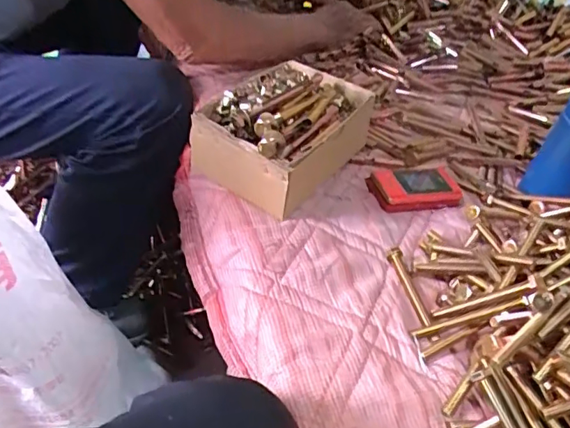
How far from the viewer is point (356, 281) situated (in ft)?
1.612

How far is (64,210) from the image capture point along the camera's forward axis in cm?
75.1

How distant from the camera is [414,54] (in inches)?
34.61

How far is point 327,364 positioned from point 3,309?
0.334 meters

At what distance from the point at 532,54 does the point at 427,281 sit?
589 mm

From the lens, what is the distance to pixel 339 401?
39.7cm

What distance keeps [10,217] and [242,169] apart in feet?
0.828

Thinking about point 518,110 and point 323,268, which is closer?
point 323,268

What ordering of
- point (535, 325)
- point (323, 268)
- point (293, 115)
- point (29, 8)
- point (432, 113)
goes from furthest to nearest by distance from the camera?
point (432, 113), point (29, 8), point (293, 115), point (323, 268), point (535, 325)

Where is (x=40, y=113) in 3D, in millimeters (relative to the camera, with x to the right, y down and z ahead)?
(-306, -126, 654)

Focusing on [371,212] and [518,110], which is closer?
[371,212]

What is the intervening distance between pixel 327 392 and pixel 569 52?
0.826 metres

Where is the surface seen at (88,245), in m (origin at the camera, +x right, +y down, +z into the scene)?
(-0.304, 0.049, 0.807)

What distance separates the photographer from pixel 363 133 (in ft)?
2.068

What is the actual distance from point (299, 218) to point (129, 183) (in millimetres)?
271

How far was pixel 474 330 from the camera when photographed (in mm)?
458

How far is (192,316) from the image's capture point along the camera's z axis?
94.0cm

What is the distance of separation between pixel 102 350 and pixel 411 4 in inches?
33.43

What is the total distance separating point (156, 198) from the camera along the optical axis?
0.729 m

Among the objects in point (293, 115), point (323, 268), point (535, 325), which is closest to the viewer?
point (535, 325)

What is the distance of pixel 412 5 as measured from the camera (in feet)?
3.425

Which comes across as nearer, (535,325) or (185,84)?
(535,325)

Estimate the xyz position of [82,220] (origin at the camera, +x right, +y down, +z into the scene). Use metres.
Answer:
(-0.297, 0.010, 0.766)
